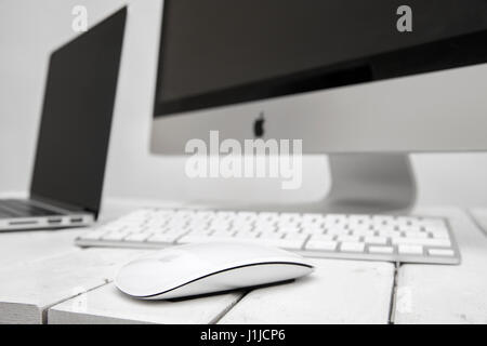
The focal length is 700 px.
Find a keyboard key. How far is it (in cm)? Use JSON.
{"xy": [422, 241], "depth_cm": 47.3}
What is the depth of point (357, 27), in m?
0.604
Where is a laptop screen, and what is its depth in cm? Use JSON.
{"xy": [78, 117], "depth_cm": 73.5}
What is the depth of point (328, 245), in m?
0.472
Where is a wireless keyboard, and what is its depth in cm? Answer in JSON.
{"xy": [287, 235], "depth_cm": 49.9}
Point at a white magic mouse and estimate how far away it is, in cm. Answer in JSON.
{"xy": [208, 270], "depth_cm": 38.2}
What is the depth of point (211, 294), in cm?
39.3
